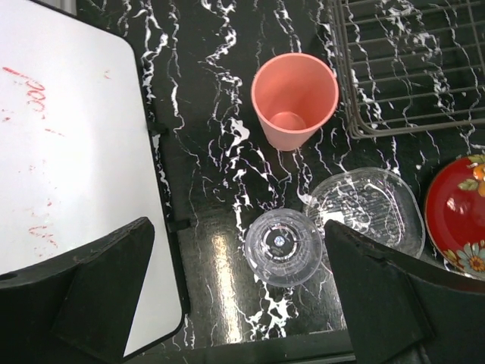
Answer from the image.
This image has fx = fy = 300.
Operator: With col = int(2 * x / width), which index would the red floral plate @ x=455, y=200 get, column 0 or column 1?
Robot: column 1
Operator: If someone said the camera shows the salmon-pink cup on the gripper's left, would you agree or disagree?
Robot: disagree
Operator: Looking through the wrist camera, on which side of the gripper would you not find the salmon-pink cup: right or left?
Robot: left
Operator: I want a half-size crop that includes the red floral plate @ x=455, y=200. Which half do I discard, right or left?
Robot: left
